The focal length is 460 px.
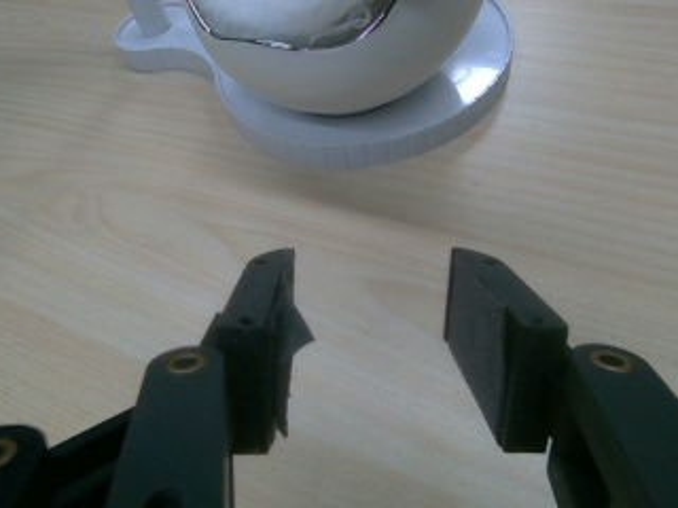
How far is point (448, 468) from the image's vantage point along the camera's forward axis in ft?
0.491

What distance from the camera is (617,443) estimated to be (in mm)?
55

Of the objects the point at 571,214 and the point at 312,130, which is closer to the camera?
the point at 571,214

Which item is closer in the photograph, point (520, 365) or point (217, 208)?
point (520, 365)

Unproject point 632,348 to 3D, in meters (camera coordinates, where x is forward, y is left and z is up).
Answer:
(0.162, -0.102, -0.033)

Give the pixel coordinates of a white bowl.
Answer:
(331, 58)

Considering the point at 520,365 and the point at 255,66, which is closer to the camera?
the point at 520,365

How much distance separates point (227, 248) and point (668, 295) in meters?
0.178

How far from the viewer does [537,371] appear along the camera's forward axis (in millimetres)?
74

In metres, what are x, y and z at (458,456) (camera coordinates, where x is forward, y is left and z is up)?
(0.151, -0.039, -0.066)

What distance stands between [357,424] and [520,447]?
3.55 inches

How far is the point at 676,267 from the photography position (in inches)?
6.93

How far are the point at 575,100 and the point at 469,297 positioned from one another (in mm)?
186

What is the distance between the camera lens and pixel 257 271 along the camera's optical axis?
0.094 m

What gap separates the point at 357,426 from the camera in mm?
161

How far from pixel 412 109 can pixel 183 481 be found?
20.4cm

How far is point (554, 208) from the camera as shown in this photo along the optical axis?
0.651 ft

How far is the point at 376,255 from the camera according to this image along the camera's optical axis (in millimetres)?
198
